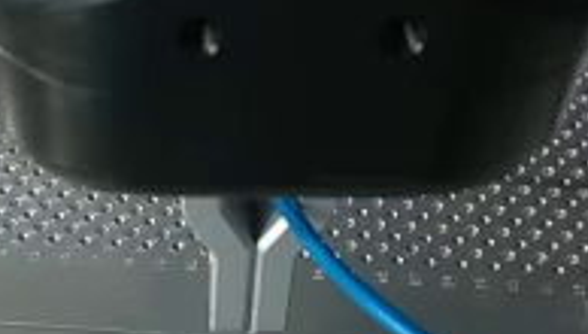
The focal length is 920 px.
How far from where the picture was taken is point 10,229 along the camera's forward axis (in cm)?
57.6

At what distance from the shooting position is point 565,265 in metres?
0.60

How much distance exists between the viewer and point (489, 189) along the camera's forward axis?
0.65 meters

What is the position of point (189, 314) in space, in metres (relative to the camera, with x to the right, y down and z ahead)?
(-0.062, 0.087, 0.542)

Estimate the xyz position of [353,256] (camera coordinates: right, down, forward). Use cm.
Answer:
(3.8, 5.7, 59.1)

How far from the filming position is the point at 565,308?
579 mm

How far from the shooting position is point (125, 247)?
575 millimetres

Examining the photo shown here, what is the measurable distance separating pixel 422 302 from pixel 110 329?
0.625 ft

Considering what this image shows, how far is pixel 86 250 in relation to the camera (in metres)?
0.57

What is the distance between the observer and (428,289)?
57.8cm

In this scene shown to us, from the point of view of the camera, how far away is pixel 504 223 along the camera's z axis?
0.63 metres

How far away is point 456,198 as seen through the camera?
64.0cm

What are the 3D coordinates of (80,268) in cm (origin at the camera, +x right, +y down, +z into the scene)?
(-13.2, 6.2, 55.8)
